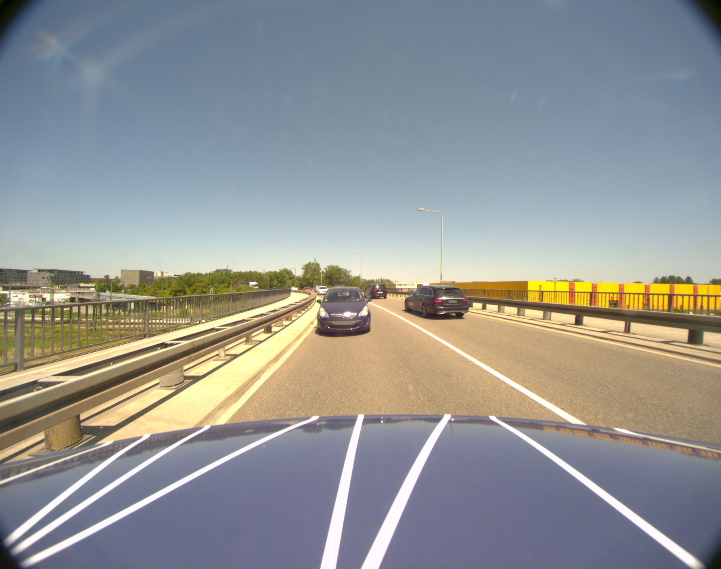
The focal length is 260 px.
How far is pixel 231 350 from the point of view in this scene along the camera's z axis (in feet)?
15.2

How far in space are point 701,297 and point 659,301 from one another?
1.01 m

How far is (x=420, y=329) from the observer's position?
349 inches

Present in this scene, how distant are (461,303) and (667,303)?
5.93 m

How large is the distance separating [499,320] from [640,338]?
4208 millimetres

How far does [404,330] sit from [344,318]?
2461 millimetres

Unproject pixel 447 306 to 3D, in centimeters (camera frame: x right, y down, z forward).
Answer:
(331, 83, 972)

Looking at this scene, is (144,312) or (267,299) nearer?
(144,312)

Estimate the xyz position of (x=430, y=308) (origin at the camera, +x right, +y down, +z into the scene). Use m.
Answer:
(2.91, 0.99, 10.57)

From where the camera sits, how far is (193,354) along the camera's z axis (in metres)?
3.54

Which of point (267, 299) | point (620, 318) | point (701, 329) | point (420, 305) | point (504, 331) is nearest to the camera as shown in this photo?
point (701, 329)

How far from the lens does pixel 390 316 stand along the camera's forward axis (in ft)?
42.2

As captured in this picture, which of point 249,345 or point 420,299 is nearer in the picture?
point 249,345

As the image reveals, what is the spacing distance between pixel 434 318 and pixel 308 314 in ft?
21.6

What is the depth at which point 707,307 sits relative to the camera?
7.03 m

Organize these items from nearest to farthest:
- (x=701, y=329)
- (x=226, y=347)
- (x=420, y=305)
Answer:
(x=226, y=347), (x=701, y=329), (x=420, y=305)

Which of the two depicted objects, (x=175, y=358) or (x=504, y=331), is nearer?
(x=175, y=358)

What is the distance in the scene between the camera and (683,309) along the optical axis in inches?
301

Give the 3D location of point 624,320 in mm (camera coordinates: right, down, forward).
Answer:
(6653, 919, 6395)

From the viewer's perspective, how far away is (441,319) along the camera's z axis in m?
11.2

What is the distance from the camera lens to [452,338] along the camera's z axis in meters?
7.36

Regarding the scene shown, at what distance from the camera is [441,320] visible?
424 inches

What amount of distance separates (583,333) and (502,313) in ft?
14.7
